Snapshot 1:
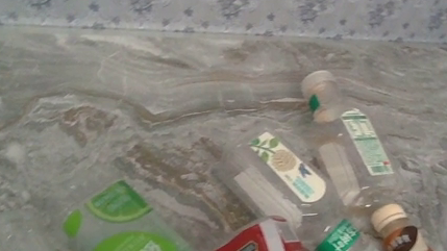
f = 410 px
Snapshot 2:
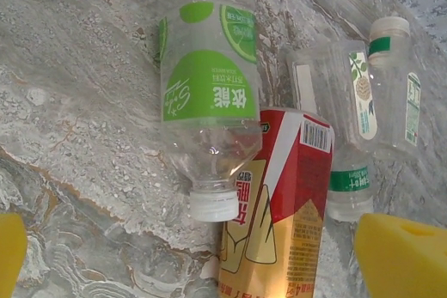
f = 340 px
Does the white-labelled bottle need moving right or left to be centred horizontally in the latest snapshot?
left
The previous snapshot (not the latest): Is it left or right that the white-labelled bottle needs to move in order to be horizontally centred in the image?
left
